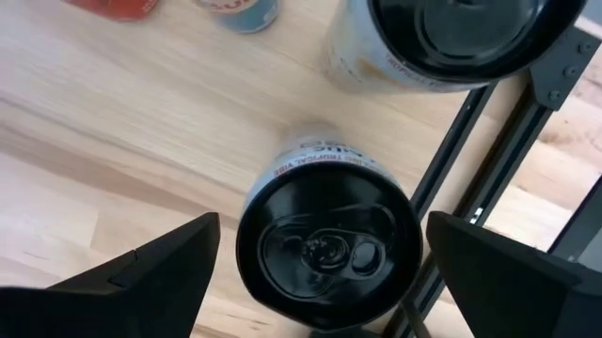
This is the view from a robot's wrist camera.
| gap fingertips the can at 245,15 | 12.8 centimeters. |
| the lid at 329,240 vertical displacement from TCP boresight, wrist camera | Down: 0.3 centimeters. |
